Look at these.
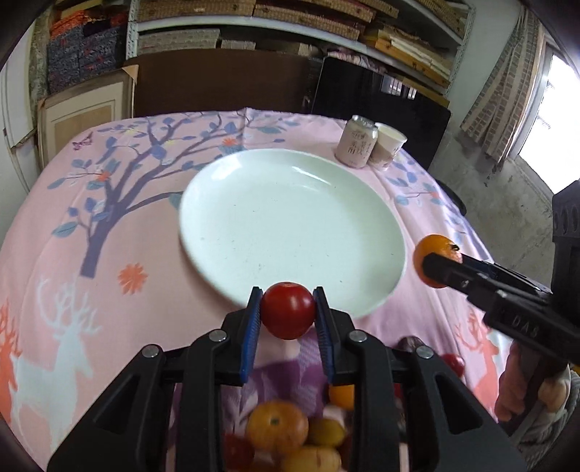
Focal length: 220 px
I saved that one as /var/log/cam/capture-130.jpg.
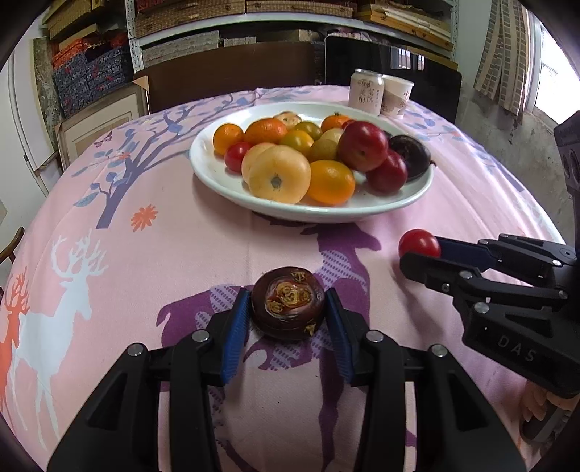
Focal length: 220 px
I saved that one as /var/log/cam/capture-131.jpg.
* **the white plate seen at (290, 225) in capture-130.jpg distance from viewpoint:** 258 millimeters.
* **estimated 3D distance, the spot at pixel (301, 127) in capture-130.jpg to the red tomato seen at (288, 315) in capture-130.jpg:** 467 millimeters.
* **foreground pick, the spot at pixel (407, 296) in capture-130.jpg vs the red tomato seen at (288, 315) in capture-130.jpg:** The red tomato seen at (288, 315) in capture-130.jpg.
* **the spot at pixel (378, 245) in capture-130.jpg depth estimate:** 259 millimeters.
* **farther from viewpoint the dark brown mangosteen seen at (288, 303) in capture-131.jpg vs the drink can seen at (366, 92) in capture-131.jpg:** The drink can.
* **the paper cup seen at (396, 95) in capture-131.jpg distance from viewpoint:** 326 millimeters.
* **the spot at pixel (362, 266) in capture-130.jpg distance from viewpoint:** 238 millimeters.
